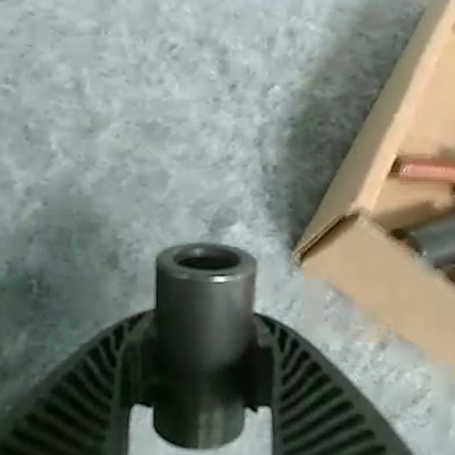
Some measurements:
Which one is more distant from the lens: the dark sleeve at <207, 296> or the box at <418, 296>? The box.
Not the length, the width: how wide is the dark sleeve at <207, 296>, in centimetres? Approx. 1.9 centimetres.
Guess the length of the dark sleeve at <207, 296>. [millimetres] Approx. 39 millimetres.
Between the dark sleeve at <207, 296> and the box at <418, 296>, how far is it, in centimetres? Approx. 8.9 centimetres.
